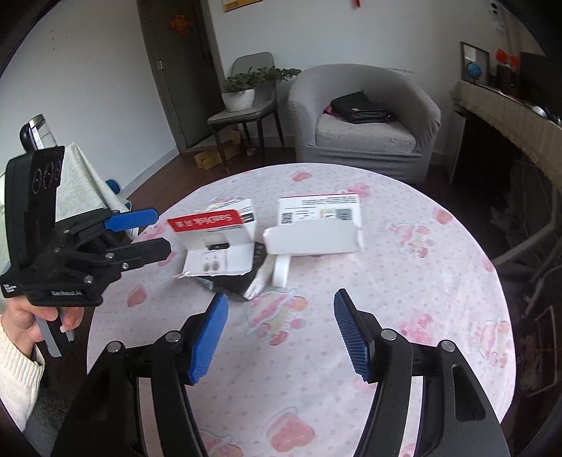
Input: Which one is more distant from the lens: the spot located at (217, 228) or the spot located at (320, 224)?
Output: the spot located at (217, 228)
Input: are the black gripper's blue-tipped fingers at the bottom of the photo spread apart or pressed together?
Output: spread apart
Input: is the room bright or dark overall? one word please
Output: bright
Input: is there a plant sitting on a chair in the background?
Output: yes, a green plant in a white pot is on a chair.
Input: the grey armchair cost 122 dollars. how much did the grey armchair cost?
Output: the grey armchair cost 122 dollars.
